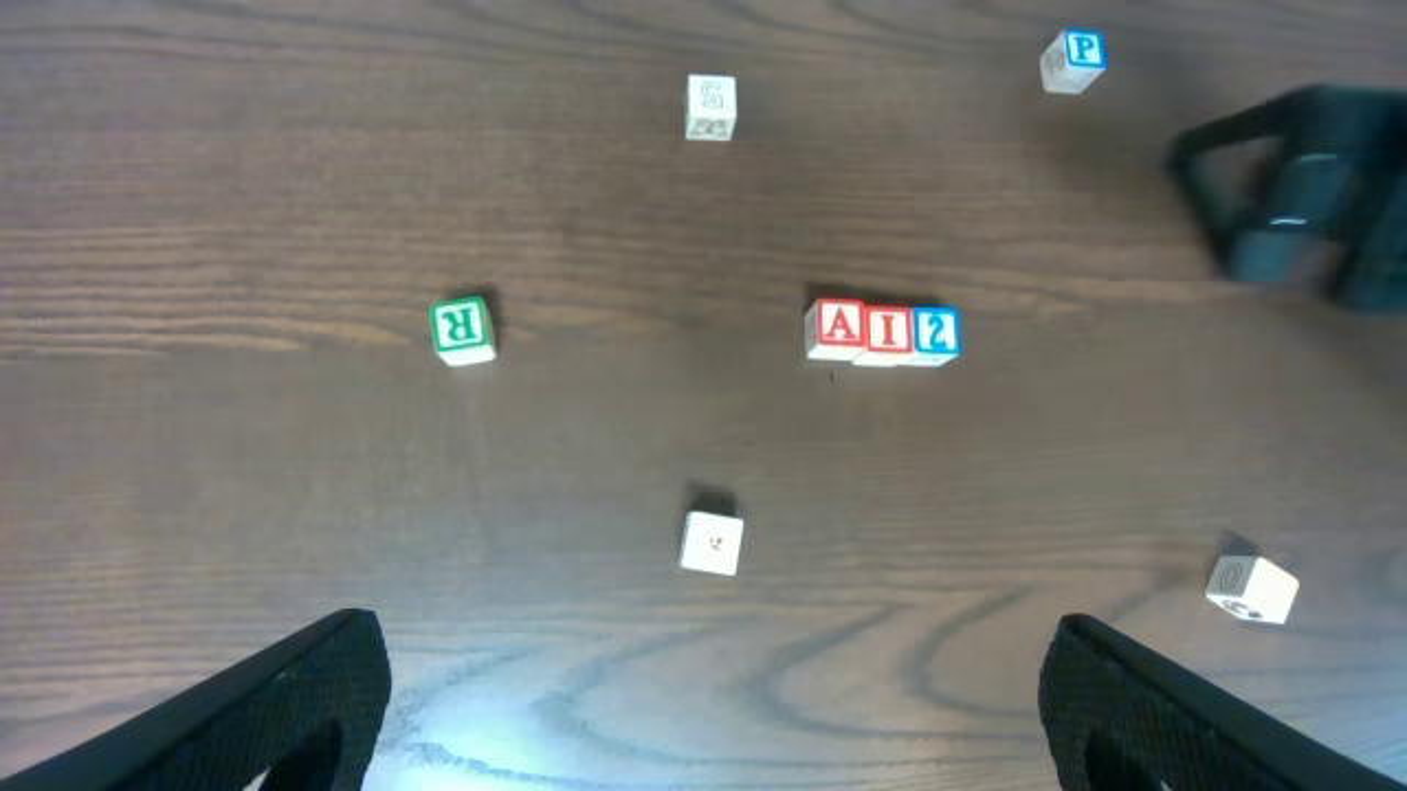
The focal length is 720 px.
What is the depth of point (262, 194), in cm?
43.5
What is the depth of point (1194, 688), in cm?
7.1
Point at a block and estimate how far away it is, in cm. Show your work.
Pixel: (1254, 589)
Opposite edges: (1240, 618), (1263, 558)
Size in the image = √((1263 - 1240)² + (618 - 558)²) = 64 px
True size ≈ 4.1 cm
Distance from the camera = focal length · true size / size in the image = 720 · 4.1 / 64 = 46.1 cm
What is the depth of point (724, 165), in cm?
47.7
